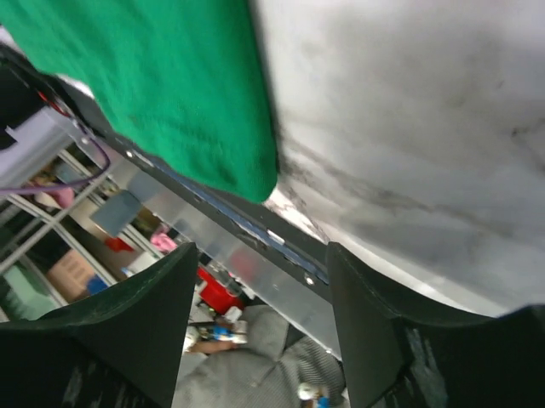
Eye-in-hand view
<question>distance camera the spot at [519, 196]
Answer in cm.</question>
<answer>around 7.5 cm</answer>
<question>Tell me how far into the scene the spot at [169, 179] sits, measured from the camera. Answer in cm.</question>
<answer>around 34.4 cm</answer>
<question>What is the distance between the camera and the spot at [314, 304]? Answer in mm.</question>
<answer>around 350 mm</answer>
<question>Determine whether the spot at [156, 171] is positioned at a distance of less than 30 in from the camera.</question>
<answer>yes</answer>
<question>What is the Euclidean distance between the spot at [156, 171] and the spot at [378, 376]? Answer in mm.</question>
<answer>around 325 mm</answer>
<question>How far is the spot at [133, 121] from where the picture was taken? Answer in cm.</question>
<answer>around 15.9 cm</answer>
